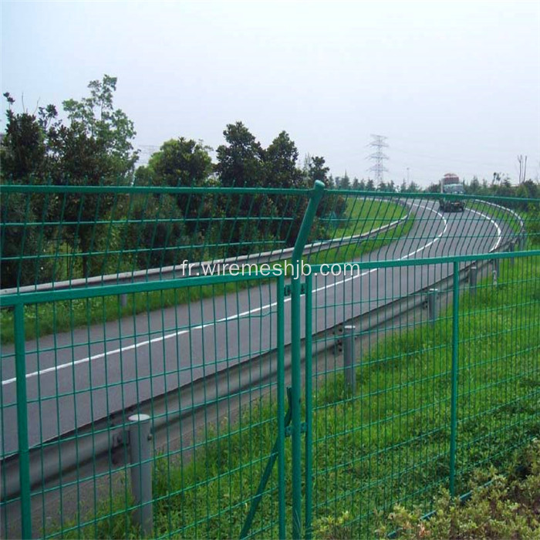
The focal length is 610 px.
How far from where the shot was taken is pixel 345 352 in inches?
146

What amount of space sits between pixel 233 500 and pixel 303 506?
58 centimetres

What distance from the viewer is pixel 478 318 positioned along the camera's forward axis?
4711 millimetres

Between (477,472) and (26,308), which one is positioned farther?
(477,472)

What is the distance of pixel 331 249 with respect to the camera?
3994 millimetres

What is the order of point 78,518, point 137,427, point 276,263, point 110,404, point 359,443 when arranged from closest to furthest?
point 78,518, point 137,427, point 276,263, point 359,443, point 110,404

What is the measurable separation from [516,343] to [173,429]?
3.20 metres

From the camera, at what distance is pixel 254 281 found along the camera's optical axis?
335cm

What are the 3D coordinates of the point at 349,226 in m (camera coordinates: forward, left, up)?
(3.62, -0.47, 0.26)

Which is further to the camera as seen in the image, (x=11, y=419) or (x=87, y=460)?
(x=11, y=419)

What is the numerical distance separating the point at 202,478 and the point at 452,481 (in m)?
1.82

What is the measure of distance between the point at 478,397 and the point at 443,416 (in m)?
0.79

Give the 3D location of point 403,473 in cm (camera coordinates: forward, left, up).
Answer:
(408, -89, -136)

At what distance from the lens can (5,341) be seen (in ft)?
8.70

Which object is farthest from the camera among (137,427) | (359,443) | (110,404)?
(110,404)

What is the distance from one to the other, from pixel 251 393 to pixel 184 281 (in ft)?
2.45

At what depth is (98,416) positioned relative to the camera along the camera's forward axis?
484 cm

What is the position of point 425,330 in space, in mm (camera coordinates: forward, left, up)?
(4207, -1074, -419)

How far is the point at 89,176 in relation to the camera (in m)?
11.9

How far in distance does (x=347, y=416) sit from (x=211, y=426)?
93cm

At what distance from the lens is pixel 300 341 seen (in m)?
3.44

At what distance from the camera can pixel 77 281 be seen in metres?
3.03
